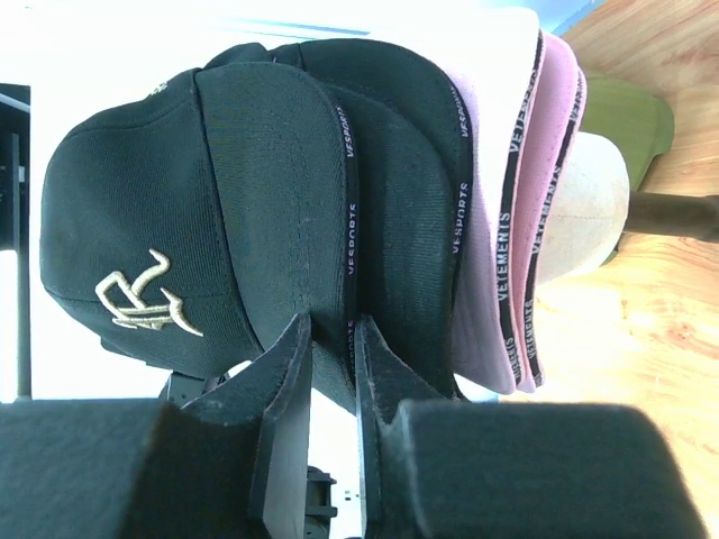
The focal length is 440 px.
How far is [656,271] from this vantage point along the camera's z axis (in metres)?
0.49

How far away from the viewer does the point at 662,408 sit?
0.47 meters

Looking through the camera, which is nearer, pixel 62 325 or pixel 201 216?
pixel 201 216

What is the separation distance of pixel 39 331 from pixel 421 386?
3.103 ft

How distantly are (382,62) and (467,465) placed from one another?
0.16 meters

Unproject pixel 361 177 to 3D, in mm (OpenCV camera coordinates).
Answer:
(2, -30, 148)

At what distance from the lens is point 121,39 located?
31.71 inches

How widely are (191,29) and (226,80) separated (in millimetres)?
784

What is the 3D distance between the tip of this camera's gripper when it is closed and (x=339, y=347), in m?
0.009

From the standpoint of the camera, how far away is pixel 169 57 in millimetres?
818

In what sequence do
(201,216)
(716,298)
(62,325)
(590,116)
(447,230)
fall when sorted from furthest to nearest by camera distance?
(62,325) > (590,116) > (716,298) > (201,216) > (447,230)

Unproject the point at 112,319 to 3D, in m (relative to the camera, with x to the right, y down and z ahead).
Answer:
(-0.115, 0.025, 0.205)

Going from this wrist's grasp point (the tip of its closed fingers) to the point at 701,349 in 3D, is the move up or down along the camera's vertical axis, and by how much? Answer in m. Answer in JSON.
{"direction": "down", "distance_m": 0.063}

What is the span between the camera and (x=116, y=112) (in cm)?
20.5

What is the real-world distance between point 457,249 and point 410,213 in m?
0.02

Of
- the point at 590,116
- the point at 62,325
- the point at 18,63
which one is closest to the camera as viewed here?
the point at 590,116

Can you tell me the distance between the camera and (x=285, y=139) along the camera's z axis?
0.16 m

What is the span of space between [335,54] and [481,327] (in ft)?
0.40

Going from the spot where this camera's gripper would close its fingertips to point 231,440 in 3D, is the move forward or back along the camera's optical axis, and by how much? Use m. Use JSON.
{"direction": "back", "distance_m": 0.103}

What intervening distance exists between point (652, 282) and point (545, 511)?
0.57 meters

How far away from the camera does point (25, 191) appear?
2370 mm

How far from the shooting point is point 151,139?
0.19 meters

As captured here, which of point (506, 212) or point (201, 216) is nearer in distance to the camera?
point (506, 212)

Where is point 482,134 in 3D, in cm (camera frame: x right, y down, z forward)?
(4.1, -4.3, 14.1)

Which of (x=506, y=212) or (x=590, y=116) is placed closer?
(x=506, y=212)

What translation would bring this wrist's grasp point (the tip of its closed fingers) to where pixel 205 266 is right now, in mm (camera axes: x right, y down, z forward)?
(-57, -20, 34)

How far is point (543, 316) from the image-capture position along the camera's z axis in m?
0.74
